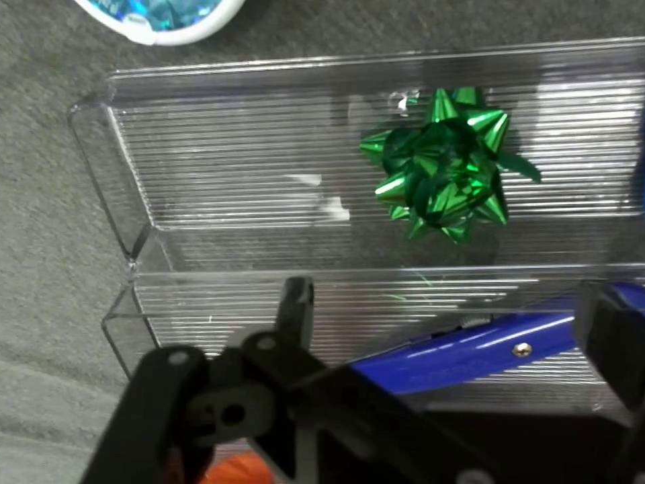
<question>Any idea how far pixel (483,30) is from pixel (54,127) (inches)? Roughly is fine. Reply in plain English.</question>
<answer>Close to 7 in.</answer>
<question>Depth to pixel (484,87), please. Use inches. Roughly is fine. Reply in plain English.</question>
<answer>It's 8 in away.</answer>
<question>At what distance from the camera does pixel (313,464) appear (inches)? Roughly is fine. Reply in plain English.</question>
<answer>Roughly 4 in.</answer>
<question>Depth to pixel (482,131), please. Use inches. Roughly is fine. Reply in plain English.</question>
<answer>The camera is 7 in from pixel (482,131).</answer>
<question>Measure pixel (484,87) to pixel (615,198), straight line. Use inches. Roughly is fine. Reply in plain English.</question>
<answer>I get 3 in.</answer>
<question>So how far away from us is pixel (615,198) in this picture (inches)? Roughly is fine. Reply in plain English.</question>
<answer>The depth is 9 in.</answer>
